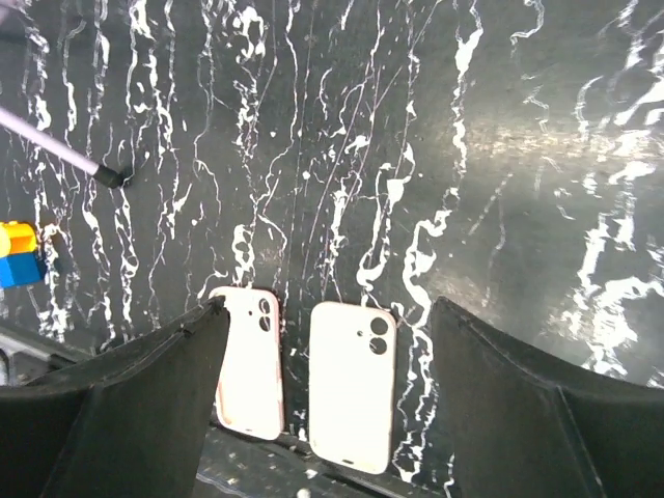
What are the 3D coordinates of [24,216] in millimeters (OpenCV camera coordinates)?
(-404, -48, 527)

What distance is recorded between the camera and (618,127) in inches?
10.19

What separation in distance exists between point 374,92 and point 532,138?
0.122 metres

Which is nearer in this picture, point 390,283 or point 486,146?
point 486,146

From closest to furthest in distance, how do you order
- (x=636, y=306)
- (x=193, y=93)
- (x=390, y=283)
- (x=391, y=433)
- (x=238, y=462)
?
1. (x=636, y=306)
2. (x=390, y=283)
3. (x=391, y=433)
4. (x=193, y=93)
5. (x=238, y=462)

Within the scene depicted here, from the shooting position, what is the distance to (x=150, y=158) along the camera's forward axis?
423 millimetres

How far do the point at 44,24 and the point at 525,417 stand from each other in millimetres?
601

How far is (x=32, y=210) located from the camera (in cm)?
51.8

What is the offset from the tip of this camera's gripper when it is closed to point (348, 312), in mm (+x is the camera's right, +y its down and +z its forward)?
(15, 32, 207)

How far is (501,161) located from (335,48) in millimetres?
159

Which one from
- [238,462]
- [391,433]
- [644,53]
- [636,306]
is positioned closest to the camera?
[644,53]

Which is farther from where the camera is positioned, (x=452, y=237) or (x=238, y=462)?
(x=238, y=462)

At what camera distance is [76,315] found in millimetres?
516

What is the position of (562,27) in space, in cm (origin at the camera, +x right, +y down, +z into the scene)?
(15.0, -14.7, 26.2)

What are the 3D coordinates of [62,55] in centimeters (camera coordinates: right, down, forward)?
(-30.4, -22.3, 45.3)

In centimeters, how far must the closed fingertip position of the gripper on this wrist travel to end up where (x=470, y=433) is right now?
6.4

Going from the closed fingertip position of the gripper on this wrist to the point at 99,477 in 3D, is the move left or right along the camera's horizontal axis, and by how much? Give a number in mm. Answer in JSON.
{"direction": "left", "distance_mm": 39}

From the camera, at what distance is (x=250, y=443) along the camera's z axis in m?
0.435

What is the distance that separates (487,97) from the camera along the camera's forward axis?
28.7 centimetres

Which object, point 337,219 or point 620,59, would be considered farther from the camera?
point 337,219

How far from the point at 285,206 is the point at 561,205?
0.718 ft

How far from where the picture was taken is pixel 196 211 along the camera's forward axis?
40.9cm

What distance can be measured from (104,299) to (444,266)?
1.327ft

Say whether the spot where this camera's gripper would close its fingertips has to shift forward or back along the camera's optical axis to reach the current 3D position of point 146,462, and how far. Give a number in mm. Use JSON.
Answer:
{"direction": "back", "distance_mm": 65}

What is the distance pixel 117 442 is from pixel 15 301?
25.31 inches

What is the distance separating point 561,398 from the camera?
0.064 meters

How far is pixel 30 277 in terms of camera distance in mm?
524
